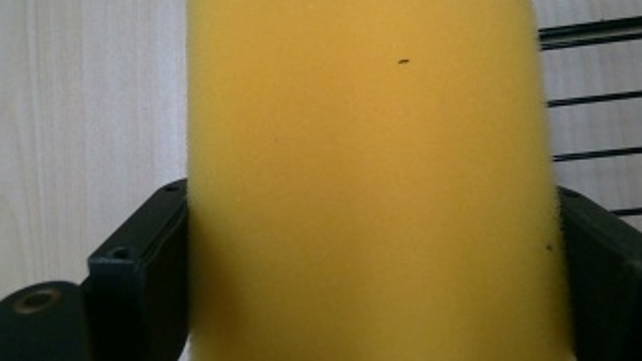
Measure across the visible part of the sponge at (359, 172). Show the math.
True size ≈ 6.4 cm
Edges: (189, 174), (548, 170)
Size in the image = √((548 - 189)² + (174 - 170)²) = 359 px
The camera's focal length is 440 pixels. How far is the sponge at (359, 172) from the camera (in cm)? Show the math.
Distance = focal length × true size / size in the image = 440 × 6.4 / 359 = 7.8 cm
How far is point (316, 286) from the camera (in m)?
0.074
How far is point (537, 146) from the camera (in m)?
0.076
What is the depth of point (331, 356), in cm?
7.2
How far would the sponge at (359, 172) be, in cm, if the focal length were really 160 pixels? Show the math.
Distance = focal length × true size / size in the image = 160 × 6.4 / 359 = 2.9 cm
